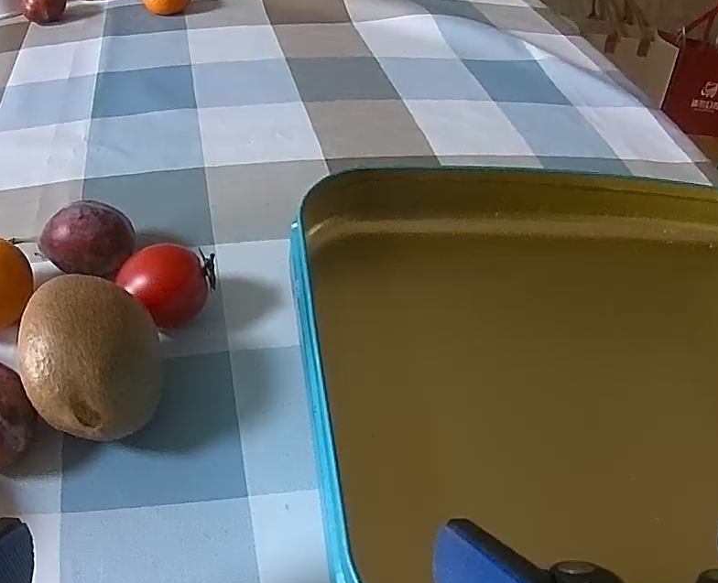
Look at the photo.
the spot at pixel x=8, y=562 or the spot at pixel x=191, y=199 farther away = the spot at pixel x=191, y=199
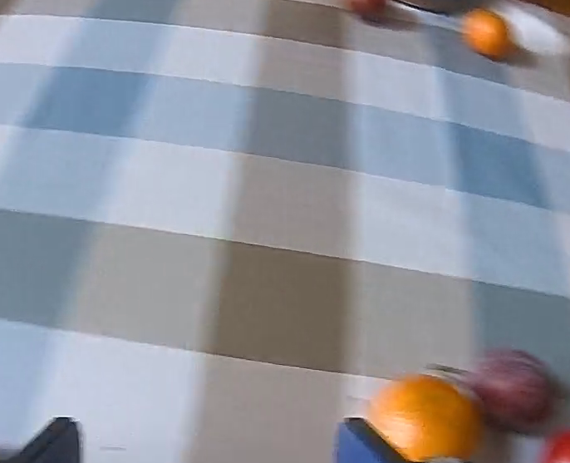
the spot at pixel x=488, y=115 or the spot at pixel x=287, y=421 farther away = the spot at pixel x=488, y=115
